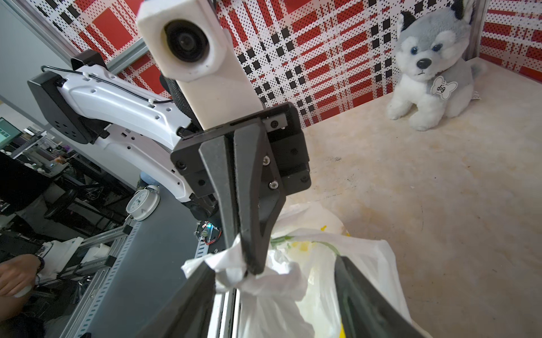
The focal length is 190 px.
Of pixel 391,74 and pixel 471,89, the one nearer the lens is pixel 471,89.
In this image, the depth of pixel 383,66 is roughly 59 centimetres.
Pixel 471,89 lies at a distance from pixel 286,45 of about 46 centimetres.
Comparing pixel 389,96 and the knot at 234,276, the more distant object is pixel 389,96.
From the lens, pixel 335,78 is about 62 centimetres away.
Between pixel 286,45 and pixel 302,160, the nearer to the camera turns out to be pixel 302,160.
